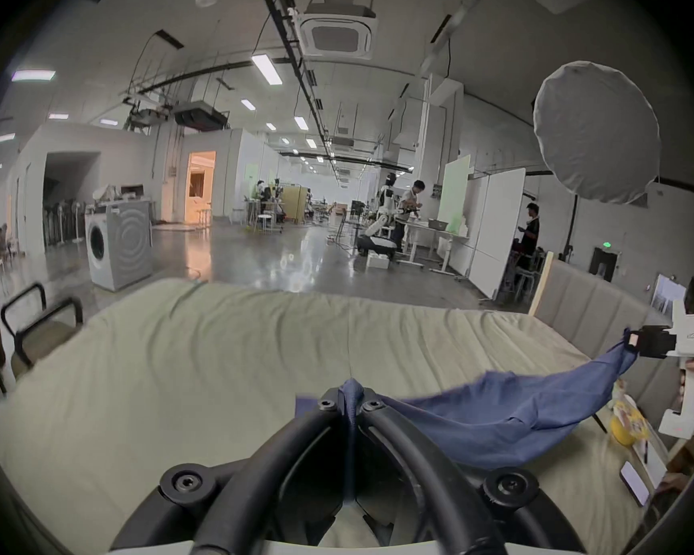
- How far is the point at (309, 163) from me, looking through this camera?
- The point at (309, 163) sits about 6.57 m away.
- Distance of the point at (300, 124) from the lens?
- Looks like 6.12 m.
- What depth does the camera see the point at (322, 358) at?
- Roughly 0.54 m.
